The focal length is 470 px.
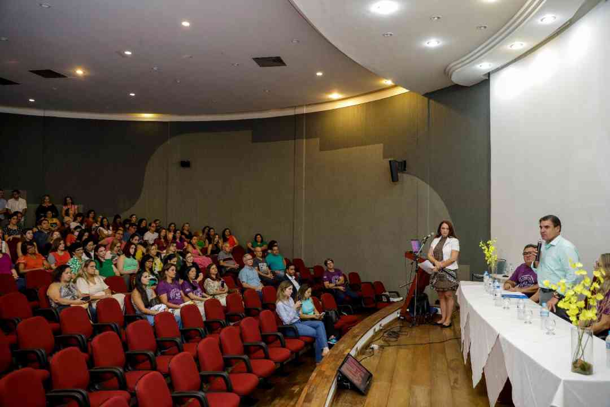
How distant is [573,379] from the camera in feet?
7.25

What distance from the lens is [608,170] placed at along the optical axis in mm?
4215

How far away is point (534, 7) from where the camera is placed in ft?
14.8

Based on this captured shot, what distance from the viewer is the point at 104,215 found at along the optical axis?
11297mm

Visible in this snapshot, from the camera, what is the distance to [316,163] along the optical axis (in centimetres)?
1006

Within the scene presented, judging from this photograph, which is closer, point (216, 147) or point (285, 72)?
point (285, 72)

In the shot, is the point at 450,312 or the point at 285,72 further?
the point at 285,72

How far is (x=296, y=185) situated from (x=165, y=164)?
3.42 meters

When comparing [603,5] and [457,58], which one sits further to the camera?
[457,58]

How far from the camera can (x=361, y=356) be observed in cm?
491

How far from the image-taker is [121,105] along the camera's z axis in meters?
10.5

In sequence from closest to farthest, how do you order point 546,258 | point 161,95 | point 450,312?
point 546,258, point 450,312, point 161,95

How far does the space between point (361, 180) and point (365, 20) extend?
181 inches

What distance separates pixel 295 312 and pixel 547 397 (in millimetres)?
3451

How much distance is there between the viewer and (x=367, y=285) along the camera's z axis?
773 cm

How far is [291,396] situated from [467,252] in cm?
390

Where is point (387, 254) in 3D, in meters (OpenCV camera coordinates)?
(1.53, 0.95, 8.75)

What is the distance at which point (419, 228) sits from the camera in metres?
8.16

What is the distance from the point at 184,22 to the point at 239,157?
549 centimetres

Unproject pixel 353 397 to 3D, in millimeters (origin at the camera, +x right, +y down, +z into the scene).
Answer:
(401, 1590, 3854)

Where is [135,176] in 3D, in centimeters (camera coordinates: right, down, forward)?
(-412, -67, 1144)

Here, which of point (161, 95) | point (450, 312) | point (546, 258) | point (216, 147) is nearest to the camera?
point (546, 258)

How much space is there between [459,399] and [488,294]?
117 centimetres
